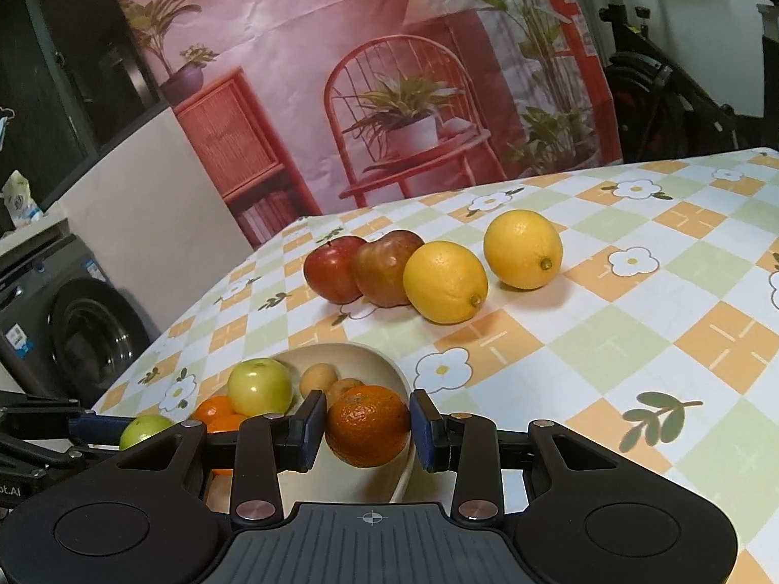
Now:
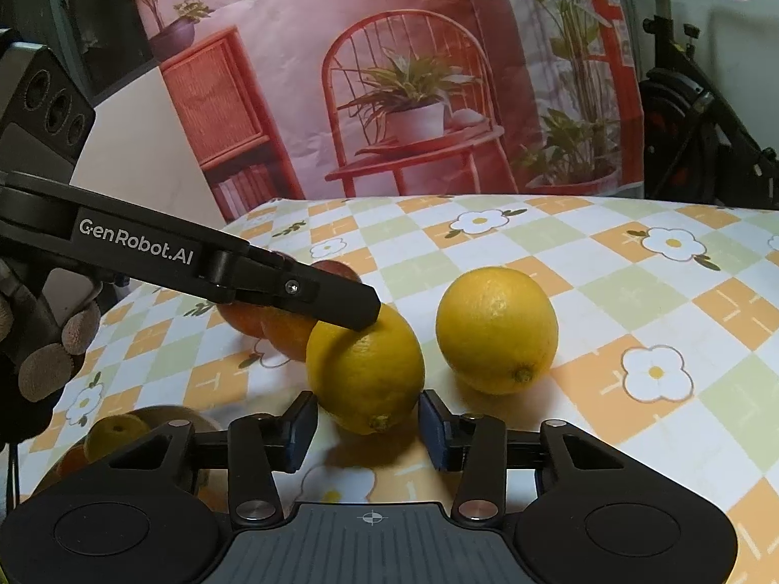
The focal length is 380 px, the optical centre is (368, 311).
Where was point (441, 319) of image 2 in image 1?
[488, 244]
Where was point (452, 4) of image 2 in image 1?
[429, 25]
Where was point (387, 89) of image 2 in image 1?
[384, 110]
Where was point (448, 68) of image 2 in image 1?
[434, 83]
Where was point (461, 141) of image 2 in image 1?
[455, 147]
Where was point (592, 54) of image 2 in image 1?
[558, 50]
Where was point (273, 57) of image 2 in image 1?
[279, 92]
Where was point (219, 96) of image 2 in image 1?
[234, 132]
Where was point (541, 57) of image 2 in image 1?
[513, 61]
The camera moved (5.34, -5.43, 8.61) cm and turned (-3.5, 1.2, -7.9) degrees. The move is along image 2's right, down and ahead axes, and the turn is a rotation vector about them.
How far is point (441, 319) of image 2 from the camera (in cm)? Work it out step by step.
Match in image 1: (488, 244)
Lens distortion: small
Corrected for the turn = (488, 244) rotated by (3.5, -1.2, 7.9) degrees = (490, 237)
Shift in y = 237 - 319 = -82 px
Pixels from centre = 237 - 311 = -74 px
Depth = (focal length × move down - pixels from centre × move ahead) / shift = (380 × (-5.43) - (-74) × 8.61) / (-82) = (-2063.4 - (-637.14)) / (-82) = -1426.26 / (-82) = 17.4 cm
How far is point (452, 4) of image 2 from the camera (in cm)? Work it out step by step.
Match in image 1: (429, 25)
Lens distortion: too large to triangulate
Depth ≈ 65.7 cm
